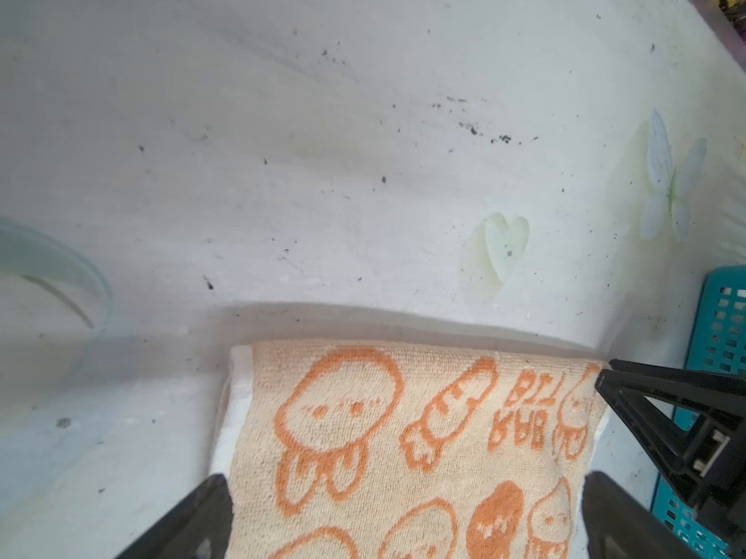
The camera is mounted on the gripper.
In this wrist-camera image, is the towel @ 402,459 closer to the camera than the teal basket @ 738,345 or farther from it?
closer
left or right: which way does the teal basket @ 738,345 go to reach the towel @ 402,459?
left
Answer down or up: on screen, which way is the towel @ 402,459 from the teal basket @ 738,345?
down
